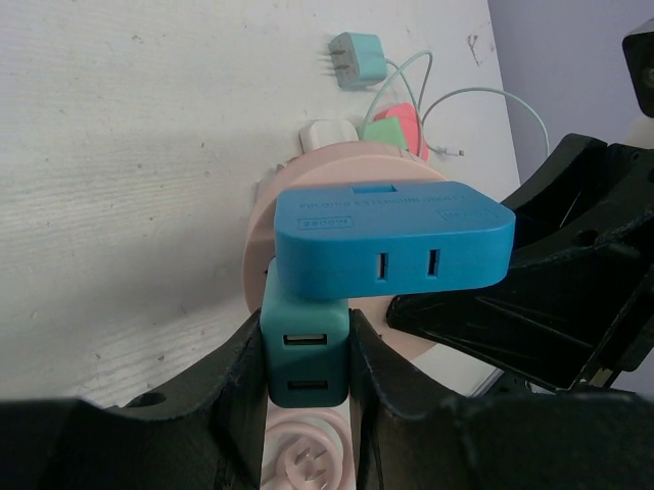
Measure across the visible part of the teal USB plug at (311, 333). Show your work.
Physical size ≈ 2.5 cm
Edges: (262, 333), (348, 333)
Size in pixels = 348 - 262 = 86 px
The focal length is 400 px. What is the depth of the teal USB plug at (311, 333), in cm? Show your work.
Distance from the camera = focal length · physical size / size in pixels = 400 · 2.5 / 86 = 11.6 cm
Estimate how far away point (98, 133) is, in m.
0.213
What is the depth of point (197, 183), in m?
0.251
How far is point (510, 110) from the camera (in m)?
0.687
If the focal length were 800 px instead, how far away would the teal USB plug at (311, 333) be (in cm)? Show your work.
Distance from the camera = focal length · physical size / size in pixels = 800 · 2.5 / 86 = 23.3 cm
